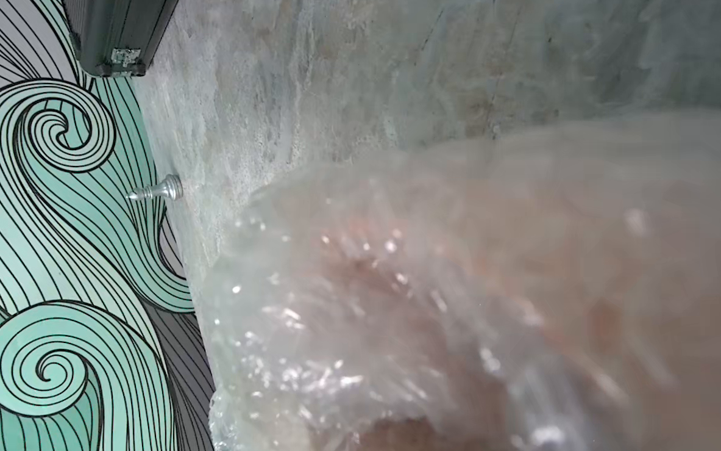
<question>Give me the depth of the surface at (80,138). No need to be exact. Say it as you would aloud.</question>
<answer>fifty-nine centimetres</answer>
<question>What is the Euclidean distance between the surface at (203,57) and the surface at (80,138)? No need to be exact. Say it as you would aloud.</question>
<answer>thirty-five centimetres</answer>
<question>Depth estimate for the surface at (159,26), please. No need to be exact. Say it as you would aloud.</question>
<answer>forty centimetres</answer>
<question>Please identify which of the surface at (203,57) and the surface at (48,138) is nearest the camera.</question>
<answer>the surface at (203,57)</answer>
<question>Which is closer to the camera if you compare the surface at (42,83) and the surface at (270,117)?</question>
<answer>the surface at (270,117)</answer>
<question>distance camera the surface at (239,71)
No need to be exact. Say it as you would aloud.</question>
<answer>thirty-one centimetres</answer>
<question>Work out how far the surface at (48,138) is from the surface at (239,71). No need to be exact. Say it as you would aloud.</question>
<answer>forty-three centimetres</answer>
